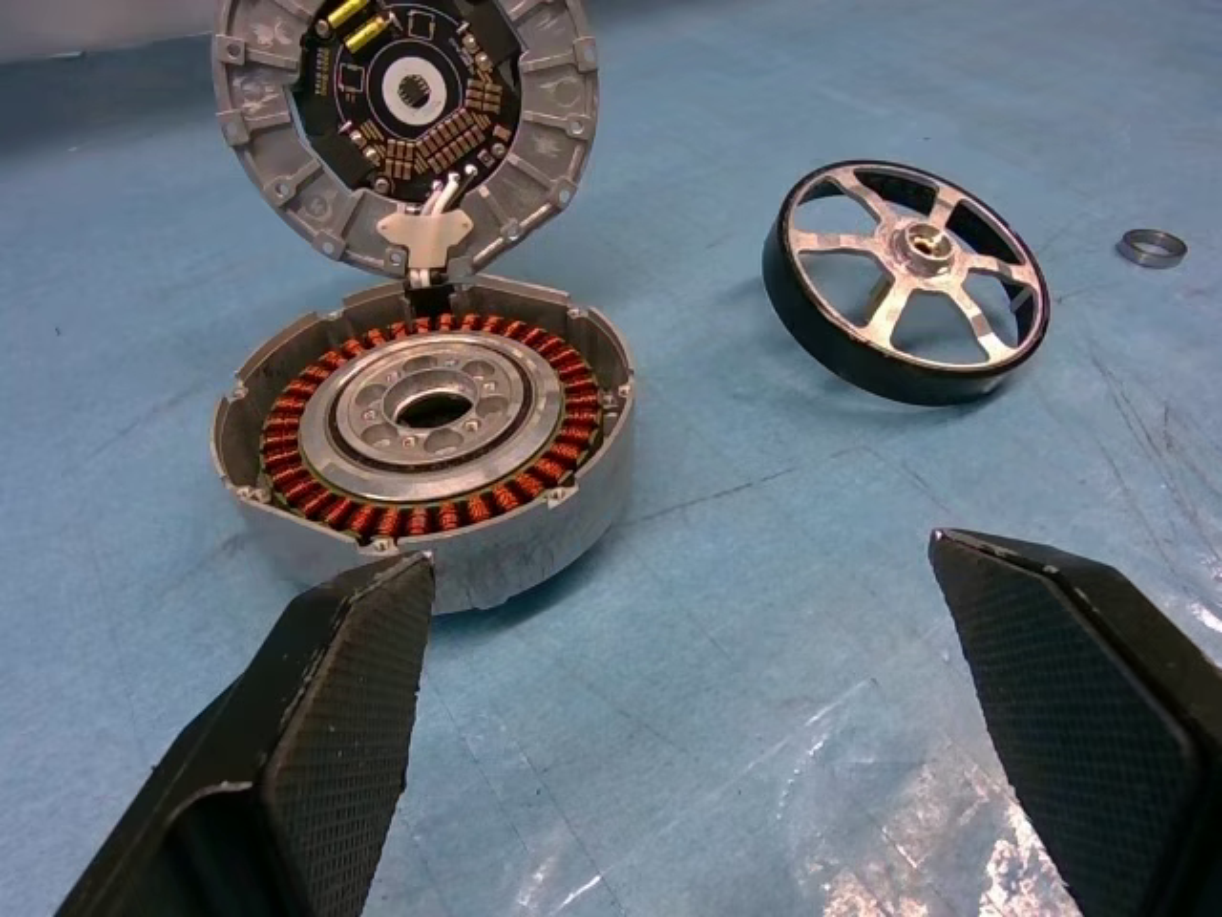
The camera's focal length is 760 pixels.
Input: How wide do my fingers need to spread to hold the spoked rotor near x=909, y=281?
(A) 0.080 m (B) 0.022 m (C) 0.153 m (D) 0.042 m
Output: (A) 0.080 m
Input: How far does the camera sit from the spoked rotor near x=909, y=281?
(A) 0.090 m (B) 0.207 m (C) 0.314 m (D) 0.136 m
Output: (B) 0.207 m
